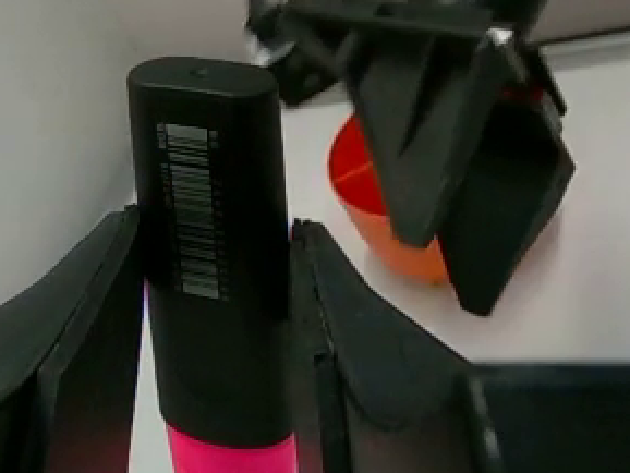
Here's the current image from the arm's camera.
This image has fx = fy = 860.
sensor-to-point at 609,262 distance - 24.1 inches
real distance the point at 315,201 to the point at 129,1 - 13.7 inches
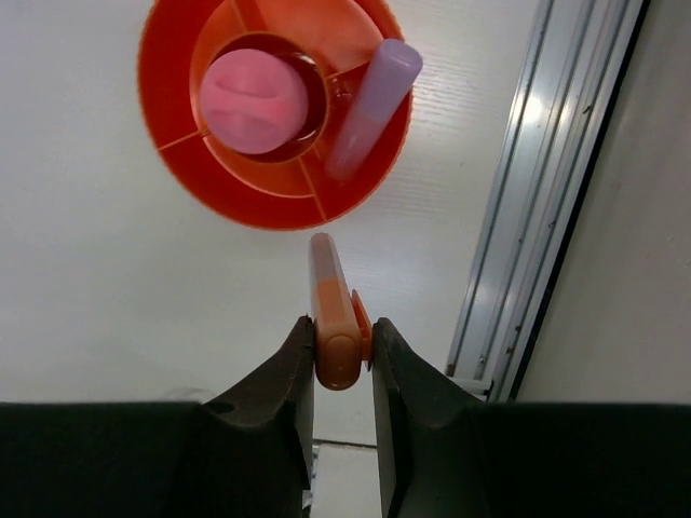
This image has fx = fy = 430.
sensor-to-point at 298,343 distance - 4.5 inches
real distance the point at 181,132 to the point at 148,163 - 3.9 inches
